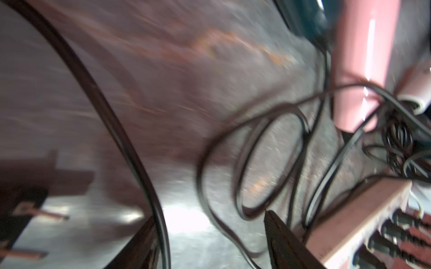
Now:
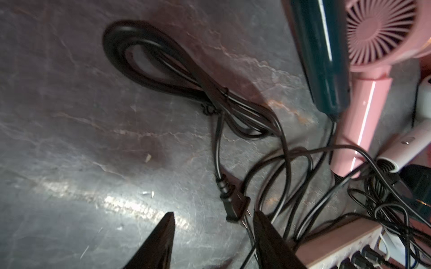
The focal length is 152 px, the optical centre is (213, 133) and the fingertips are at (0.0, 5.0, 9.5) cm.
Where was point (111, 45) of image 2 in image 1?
out of view
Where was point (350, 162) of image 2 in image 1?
[360, 108]
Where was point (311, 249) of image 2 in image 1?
[327, 233]
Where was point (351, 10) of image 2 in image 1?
out of view
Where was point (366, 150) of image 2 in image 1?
[380, 83]
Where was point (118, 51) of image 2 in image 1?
out of view
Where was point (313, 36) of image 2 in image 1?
out of view
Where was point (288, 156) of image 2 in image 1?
[266, 118]
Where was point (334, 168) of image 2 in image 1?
[339, 121]
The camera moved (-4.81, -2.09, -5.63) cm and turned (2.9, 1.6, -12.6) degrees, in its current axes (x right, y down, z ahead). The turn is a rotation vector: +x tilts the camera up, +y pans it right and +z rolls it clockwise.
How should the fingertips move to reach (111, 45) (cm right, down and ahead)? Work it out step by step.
Same point in image 1: out of view, so can't triangulate
Estimated depth ≈ 8.0 cm
Right of the camera ≈ -5.4 cm
Down from the camera ≈ -4.4 cm
From the fingertips = (right, down, depth) − fingertips = (-5.4, -4.4, 8.0) − (0.0, 5.0, 9.5) = (-5.4, -9.4, -1.5) cm
Between the fingers? no
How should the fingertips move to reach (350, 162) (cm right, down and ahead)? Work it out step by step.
Same point in image 1: (360, 108)
Lens distortion: small, but non-square pixels can throw off triangulation
Estimated depth ≈ 19.5 cm
Right of the camera ≈ 17.7 cm
Down from the camera ≈ 3.5 cm
From the fingertips = (right, down, depth) − fingertips = (17.7, 3.5, 19.5) − (0.0, 5.0, 9.5) = (17.7, -1.5, 10.0) cm
Between the fingers? no
